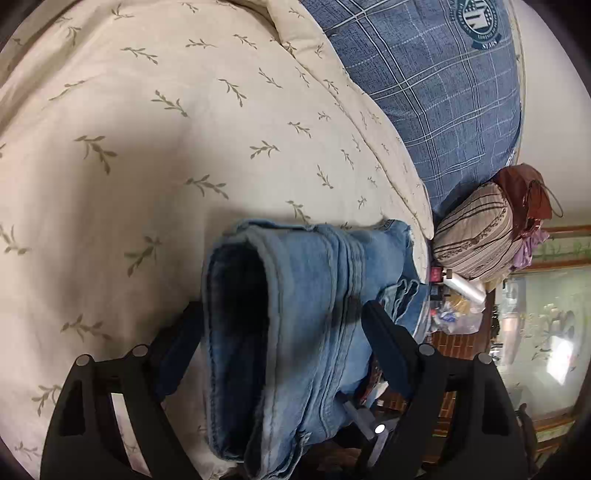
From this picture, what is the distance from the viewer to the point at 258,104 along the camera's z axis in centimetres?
14.1

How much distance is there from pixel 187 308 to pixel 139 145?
0.076 metres

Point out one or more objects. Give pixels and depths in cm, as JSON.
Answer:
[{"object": "leaf-print bedspread", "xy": [148, 148], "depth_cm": 8.2}]

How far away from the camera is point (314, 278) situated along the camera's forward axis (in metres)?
0.097

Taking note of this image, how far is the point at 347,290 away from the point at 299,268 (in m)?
0.039

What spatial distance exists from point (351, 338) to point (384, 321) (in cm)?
4.0

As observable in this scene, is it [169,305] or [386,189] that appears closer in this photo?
[169,305]

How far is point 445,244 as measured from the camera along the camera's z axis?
0.585 meters

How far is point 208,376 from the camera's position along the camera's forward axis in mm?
88

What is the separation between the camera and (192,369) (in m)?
0.092

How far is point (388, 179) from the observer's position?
33.2 cm

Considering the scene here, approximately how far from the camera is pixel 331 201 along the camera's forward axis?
0.195 metres

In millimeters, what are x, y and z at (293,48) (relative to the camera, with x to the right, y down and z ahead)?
(10, -205, 177)

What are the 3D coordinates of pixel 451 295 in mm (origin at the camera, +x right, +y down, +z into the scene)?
(630, 200, 672)

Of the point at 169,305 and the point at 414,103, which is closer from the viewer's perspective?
the point at 169,305

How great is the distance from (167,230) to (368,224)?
21.5cm

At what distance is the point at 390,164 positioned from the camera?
1.072ft

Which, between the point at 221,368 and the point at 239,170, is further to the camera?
the point at 239,170
